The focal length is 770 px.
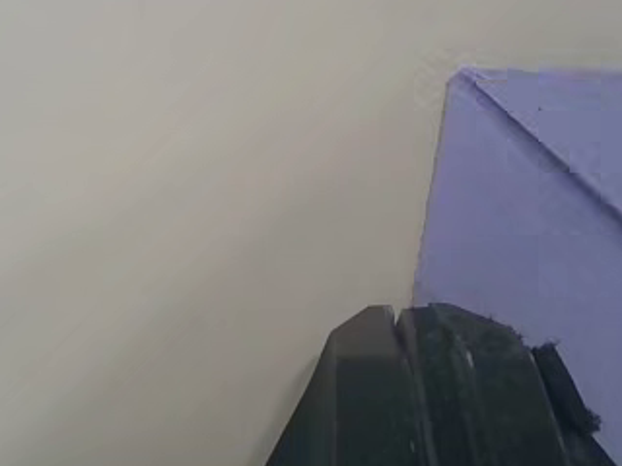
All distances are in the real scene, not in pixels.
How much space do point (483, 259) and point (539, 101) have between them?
33 millimetres

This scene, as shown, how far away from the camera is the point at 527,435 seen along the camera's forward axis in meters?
0.062

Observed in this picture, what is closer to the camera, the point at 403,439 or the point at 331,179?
the point at 403,439

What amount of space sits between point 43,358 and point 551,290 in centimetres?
7.1

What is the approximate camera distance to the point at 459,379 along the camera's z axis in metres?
0.067

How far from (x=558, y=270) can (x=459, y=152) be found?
2.7cm

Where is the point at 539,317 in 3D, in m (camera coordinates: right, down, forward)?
(0.030, 0.011, 0.100)

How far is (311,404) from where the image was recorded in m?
0.072

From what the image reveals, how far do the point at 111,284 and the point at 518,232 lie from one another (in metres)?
0.060

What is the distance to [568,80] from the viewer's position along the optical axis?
0.130 meters

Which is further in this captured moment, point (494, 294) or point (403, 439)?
point (494, 294)

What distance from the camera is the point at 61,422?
0.335ft

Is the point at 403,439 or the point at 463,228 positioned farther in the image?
the point at 463,228

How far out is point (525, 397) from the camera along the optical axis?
0.218 ft

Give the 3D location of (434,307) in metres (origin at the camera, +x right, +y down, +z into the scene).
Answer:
(0.013, 0.008, 0.082)

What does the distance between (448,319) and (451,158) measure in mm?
48

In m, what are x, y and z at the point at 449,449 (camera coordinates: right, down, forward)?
(0.011, 0.017, 0.061)

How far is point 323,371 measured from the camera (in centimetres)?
7.4

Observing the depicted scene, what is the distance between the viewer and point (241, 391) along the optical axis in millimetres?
104

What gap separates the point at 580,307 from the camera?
0.099 m

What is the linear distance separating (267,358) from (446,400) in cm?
4.6
